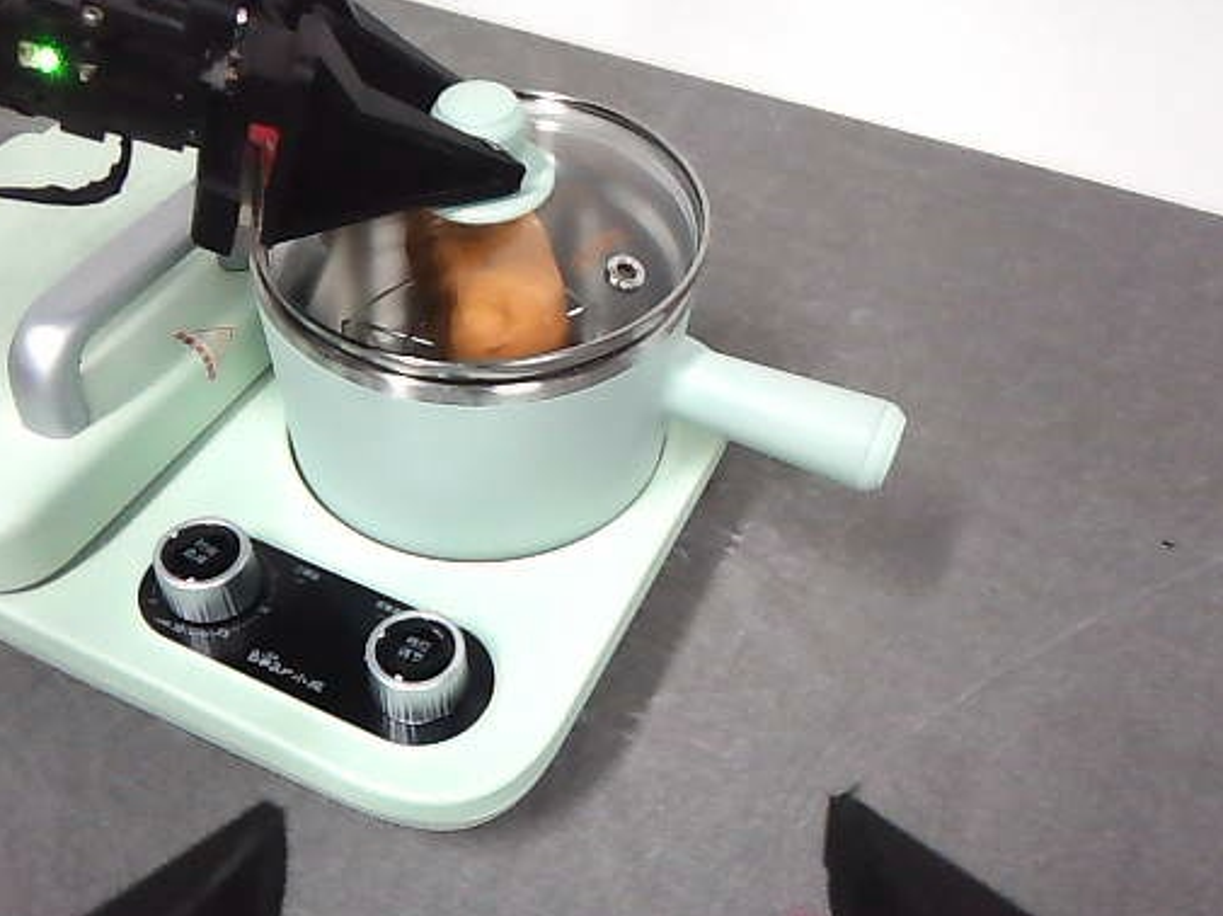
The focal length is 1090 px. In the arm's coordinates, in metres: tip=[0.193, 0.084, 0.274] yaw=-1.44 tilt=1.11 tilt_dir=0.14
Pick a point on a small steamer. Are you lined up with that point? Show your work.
Small steamer: pixel (478, 408)
Going straight down, the gripper lands: below the image
Offset right in the image ≈ -0.026 m
Offset up in the image ≈ 0.208 m
Image right, in the arm's axes = (cos(yaw), sin(yaw)) = (cos(-1.44), sin(-1.44)) = (0.130, -0.991)
Image up, in the arm's axes = (-sin(yaw), cos(yaw)) = (0.991, 0.130)
Move = offset right × image right + offset up × image up = -0.026 × (0.130, -0.991) + 0.208 × (0.991, 0.130) = (0.203, 0.053) m
Goal = tip + move = (0.193, 0.084) + (0.203, 0.053) = (0.396, 0.137) m
Distance to move = √(0.203² + 0.053²) = 0.210 m
Lined up (within 0.02 m)? 0.210 ≥ 0.02, so no
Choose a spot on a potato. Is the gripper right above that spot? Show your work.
Potato: pixel (487, 284)
Going straight down, the gripper lands: below the image
Offset right in the image ≈ -0.025 m
Offset up in the image ≈ 0.264 m
Image right, in the arm's axes = (cos(yaw), sin(yaw)) = (cos(-1.44), sin(-1.44)) = (0.130, -0.991)
Image up, in the arm's axes = (-sin(yaw), cos(yaw)) = (0.991, 0.130)
Move = offset right × image right + offset up × image up = -0.025 × (0.130, -0.991) + 0.264 × (0.991, 0.130) = (0.258, 0.059) m
Goal = tip + move = (0.193, 0.084) + (0.258, 0.059) = (0.451, 0.143) m
Distance to move = √(0.258² + 0.059²) = 0.265 m
Lined up (within 0.02 m)? 0.265 ≥ 0.02, so no
